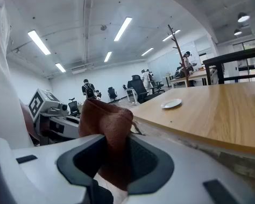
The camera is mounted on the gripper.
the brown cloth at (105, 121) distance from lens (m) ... 0.103
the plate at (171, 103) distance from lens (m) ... 0.585
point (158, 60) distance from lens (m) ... 5.518
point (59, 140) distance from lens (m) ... 0.145
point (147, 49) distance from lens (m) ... 5.672
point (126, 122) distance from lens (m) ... 0.100
